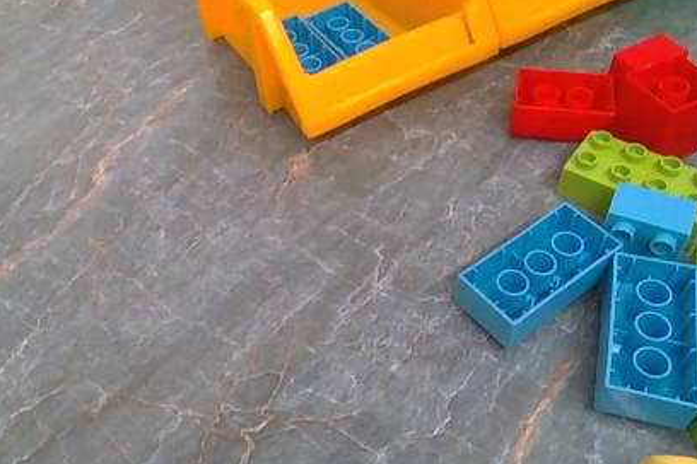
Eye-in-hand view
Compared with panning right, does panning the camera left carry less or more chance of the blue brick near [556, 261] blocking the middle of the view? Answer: less
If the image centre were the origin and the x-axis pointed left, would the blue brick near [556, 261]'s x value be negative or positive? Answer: negative
